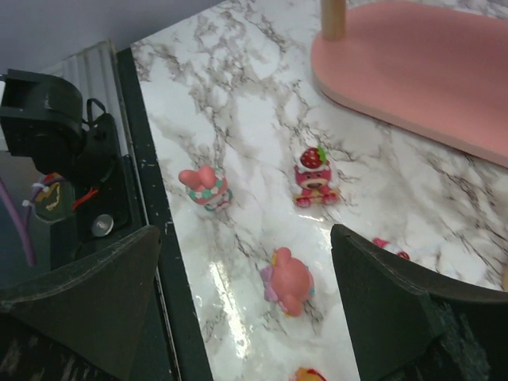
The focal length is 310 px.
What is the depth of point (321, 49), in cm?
40.6
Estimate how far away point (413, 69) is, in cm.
35.9
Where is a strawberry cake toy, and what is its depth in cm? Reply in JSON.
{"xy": [314, 176], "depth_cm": 30.5}
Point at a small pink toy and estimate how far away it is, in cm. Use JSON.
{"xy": [288, 281], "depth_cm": 26.2}
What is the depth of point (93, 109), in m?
0.485
